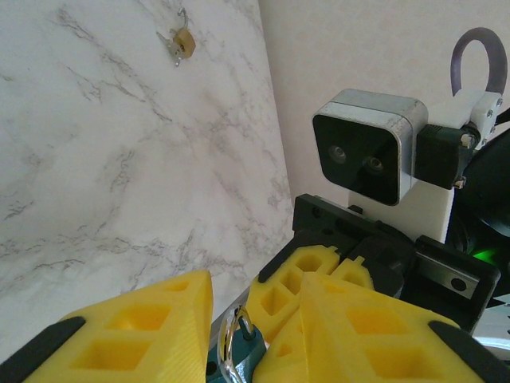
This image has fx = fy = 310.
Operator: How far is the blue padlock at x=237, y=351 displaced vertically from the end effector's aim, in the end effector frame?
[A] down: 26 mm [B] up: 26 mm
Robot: A
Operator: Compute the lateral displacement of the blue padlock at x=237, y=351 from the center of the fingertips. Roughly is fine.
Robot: Left: 6 mm
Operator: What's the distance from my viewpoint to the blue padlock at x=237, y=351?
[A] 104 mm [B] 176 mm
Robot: A
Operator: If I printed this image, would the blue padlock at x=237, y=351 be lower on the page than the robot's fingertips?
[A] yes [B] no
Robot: A
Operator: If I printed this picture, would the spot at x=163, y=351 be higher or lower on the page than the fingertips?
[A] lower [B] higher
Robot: A
